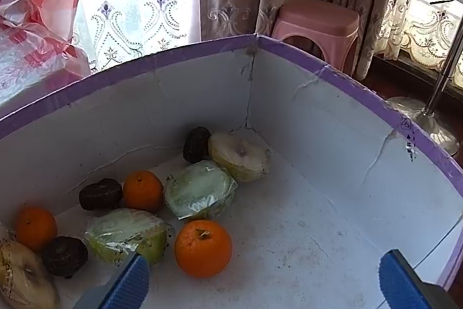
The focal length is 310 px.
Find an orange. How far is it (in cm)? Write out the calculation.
Location: (203, 246)
Opposite edges: (174, 248), (232, 248)
Size in pixels = 232 - 174 = 58 px
Real size ≈ 4.2 cm
Depth = focal length × real size / size in pixels = 310 × 4.2 / 58 = 22.4 cm
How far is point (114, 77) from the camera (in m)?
0.22
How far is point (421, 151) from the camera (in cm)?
20.7
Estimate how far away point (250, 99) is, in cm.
32.7
